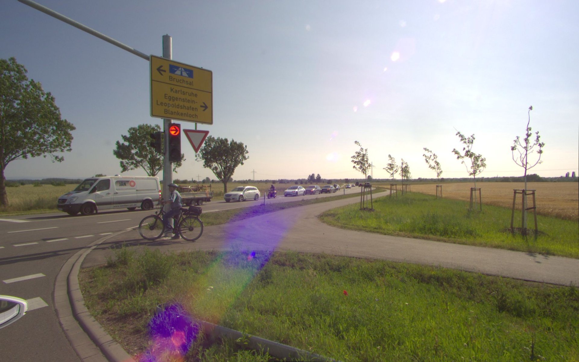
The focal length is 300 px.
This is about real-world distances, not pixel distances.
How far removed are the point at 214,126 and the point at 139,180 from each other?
1262 centimetres

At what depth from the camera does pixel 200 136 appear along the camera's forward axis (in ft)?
32.0

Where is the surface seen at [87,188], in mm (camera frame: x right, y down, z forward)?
(-11956, 141, 17498)

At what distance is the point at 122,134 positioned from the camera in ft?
118

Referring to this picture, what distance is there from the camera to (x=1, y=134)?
25.1 meters

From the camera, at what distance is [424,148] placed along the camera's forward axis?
37.2m

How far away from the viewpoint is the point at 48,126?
3088cm

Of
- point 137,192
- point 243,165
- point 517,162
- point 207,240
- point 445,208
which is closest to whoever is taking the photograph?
point 207,240

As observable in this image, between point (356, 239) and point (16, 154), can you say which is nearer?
point (356, 239)

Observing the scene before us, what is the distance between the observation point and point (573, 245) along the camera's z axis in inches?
392

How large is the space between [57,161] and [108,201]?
1622 centimetres

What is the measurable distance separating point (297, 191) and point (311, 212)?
72.7 feet

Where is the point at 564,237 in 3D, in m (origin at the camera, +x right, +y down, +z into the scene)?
(10.51, 1.86, 11.32)

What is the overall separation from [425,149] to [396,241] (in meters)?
31.2

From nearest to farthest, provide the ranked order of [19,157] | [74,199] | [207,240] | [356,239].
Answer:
[207,240], [356,239], [74,199], [19,157]

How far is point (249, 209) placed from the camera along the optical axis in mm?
19714

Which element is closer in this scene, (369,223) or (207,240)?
(207,240)

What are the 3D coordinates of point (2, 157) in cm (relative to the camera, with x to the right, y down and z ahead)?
(-2426, -235, 2500)

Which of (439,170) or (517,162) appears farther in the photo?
(439,170)

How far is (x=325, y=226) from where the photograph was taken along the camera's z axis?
1322 cm

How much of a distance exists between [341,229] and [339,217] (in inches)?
135

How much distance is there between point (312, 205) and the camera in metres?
25.7

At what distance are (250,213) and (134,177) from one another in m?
8.32
